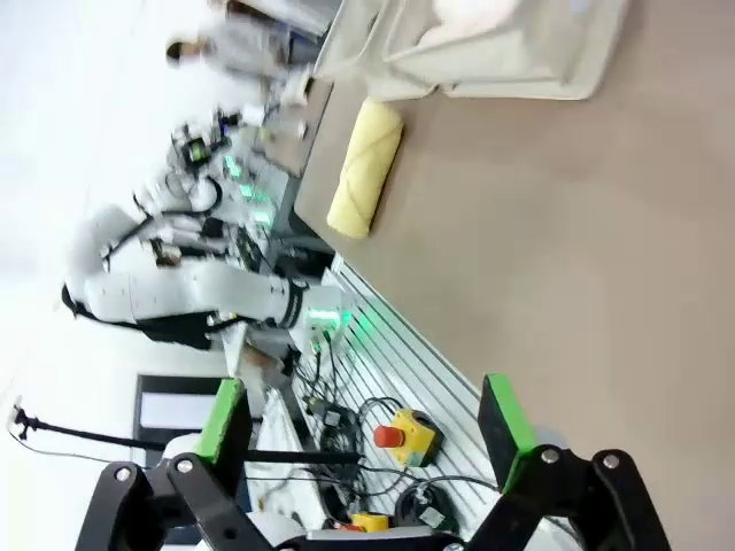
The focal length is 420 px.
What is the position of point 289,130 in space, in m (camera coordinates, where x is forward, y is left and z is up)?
(2.267, 0.449, 0.884)

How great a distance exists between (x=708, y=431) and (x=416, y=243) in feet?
1.43

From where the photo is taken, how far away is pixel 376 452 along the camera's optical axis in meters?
0.82

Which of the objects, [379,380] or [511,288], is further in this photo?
[379,380]

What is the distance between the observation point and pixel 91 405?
3.25 m

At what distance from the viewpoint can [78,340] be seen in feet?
12.71

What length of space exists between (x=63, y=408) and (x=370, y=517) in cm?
375.6

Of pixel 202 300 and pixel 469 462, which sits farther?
pixel 202 300

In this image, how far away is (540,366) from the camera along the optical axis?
1.169 ft

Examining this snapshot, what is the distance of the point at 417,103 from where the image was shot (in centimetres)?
65.1

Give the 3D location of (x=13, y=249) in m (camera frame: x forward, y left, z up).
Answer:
(4.061, 4.665, 0.457)

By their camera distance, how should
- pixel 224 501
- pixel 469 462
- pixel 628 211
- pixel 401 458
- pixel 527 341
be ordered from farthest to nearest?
pixel 401 458, pixel 469 462, pixel 527 341, pixel 628 211, pixel 224 501

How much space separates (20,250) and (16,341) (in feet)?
4.97

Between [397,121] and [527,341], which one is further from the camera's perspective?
[397,121]

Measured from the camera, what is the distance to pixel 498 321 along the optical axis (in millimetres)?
415

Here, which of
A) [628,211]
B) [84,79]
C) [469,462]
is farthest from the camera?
[84,79]

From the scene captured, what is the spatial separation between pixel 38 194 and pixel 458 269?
18.931 ft

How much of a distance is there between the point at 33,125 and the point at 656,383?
6.08m

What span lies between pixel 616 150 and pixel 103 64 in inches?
228.18

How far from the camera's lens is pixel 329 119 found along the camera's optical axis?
104.8 cm

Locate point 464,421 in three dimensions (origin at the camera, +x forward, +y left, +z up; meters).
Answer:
(0.629, -0.153, -0.218)

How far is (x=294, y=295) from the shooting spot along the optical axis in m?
1.02

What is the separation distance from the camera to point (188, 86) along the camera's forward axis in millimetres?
4607
